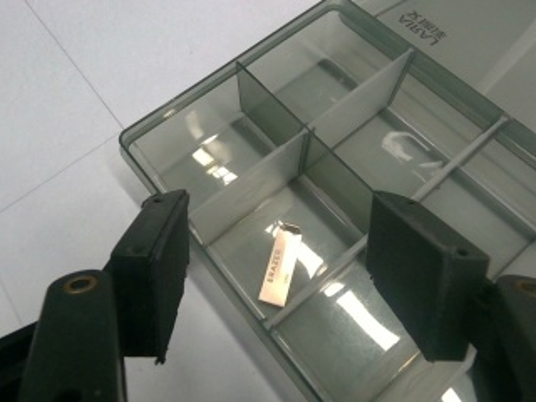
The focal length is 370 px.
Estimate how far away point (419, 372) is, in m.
0.149
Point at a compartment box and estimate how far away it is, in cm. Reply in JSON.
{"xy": [360, 158], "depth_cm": 18.8}
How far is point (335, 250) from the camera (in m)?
0.171
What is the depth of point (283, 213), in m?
0.178
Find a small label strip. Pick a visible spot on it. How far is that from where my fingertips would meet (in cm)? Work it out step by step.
Where the fingertips would meet: pixel (274, 221), depth ≈ 11.2 cm
Small label strip: pixel (278, 267), depth ≈ 16.7 cm
Forward = object depth − fingertip depth = 16.7 − 11.2 = 5.5 cm
Right of the fingertips ≈ 0.6 cm
Down from the fingertips ≈ 2.4 cm
Distance = √(forward² + right² + down²) = √(5.5² + 0.6² + 2.4²) = 6.0 cm
